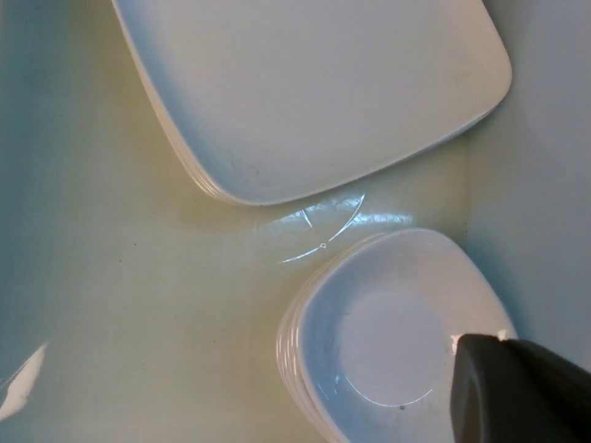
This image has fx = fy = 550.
distance the plates at x=314, y=91 and the dishes at x=381, y=345
A rough figure will do. Reply in plain English.
Answer: Looks like 164 millimetres.
From the camera, how far is the plates at x=314, y=91? A rough figure will do. Reply in plain English.
Answer: I'd say 358 millimetres.
What's the depth of the dishes at x=381, y=345 in this frame? A rough figure will do. Reply in plain English.
Answer: About 331 millimetres.
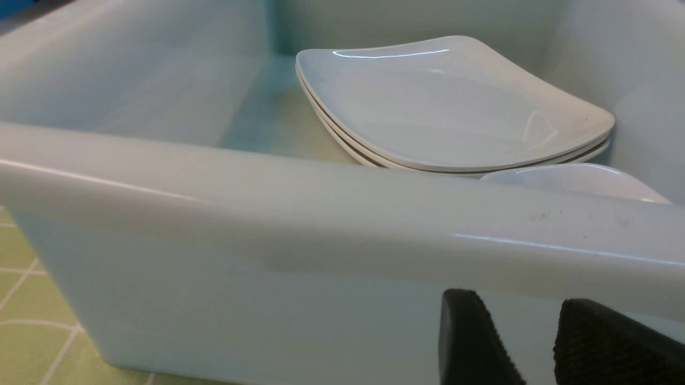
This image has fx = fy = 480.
distance the surface at x=302, y=302 and the white tub at x=321, y=213
A rough figure will do. Reply in plain English.
Answer: Looks like 53 millimetres.
From the camera, how far is the white tub at x=321, y=213? A rough figure will do. Reply in plain English.
Answer: I'd say 100 millimetres.
What's the depth of the surface at x=56, y=339 in this frame? A rough figure will do. Reply in plain English.
Answer: About 232 millimetres.
